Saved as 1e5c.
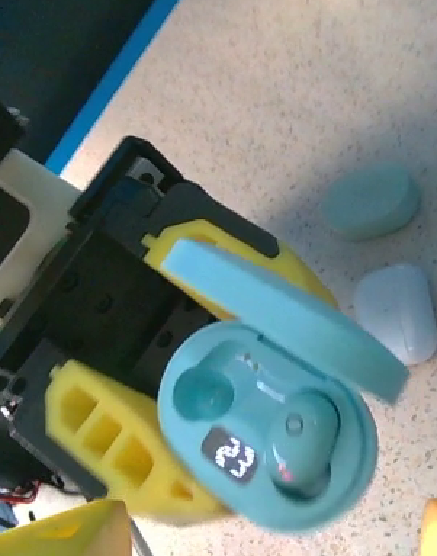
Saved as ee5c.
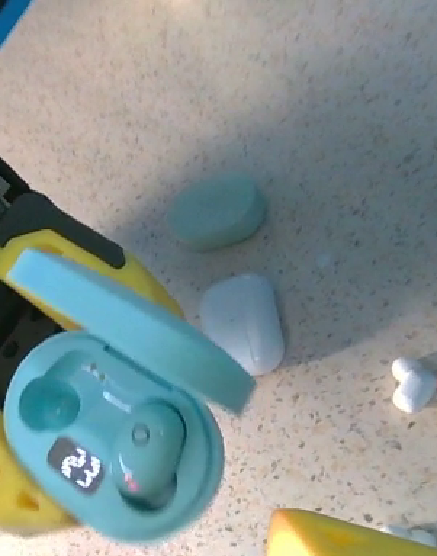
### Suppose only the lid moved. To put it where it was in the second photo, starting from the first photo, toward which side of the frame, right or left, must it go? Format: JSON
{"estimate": "left"}

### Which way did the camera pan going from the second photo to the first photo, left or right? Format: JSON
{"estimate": "left"}

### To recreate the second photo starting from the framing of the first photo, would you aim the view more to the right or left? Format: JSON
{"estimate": "right"}

